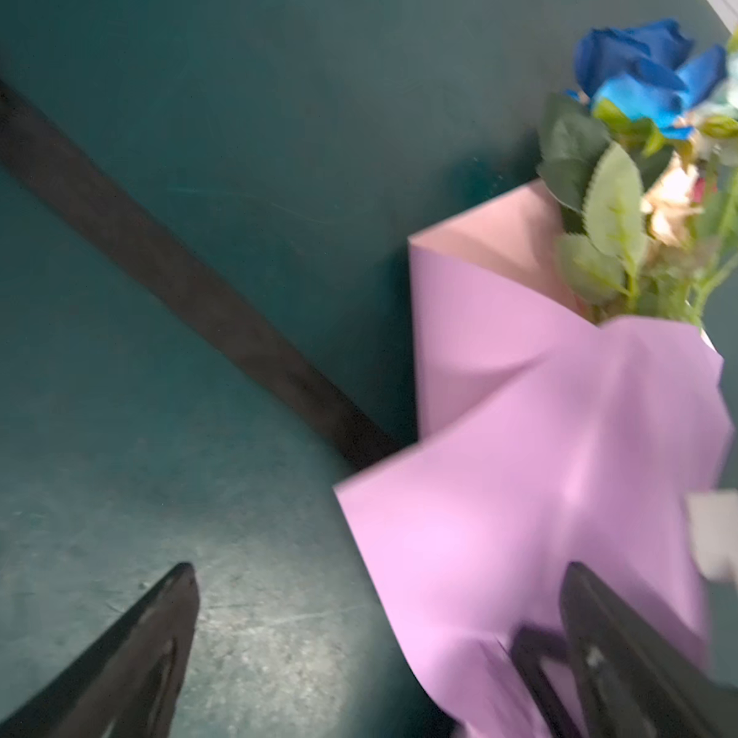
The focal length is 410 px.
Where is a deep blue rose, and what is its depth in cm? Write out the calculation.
Location: (636, 70)
Edge pixels: (581, 40), (709, 95)
Size in pixels = √((709 - 581)² + (95 - 40)²) = 139 px
Real size ≈ 8.5 cm
Depth = focal length × real size / size in pixels = 410 × 8.5 / 139 = 25.1 cm
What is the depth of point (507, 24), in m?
0.280
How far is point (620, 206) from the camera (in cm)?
22.8
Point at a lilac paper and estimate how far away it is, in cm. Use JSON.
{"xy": [574, 419], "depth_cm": 18.4}
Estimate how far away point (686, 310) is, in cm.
22.8
